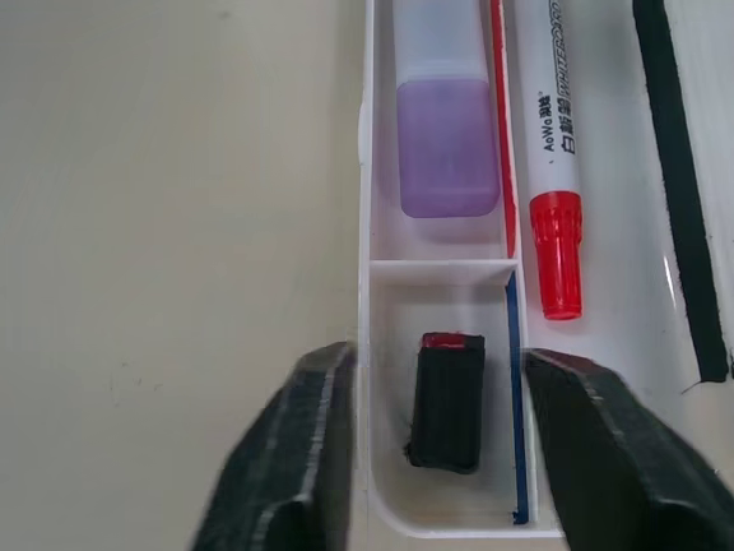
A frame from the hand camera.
The overall length of the small black block seen at (447, 399) works out to 1.2 inches.
In reality, the small black block seen at (447, 399) is 0.6 inches wide.
The purple highlighter seen at (447, 121) lies at a distance from the red marker seen at (549, 193) of about 1.3 inches.
The z-distance from the camera to the red marker seen at (549, 193) is 5.1 inches.
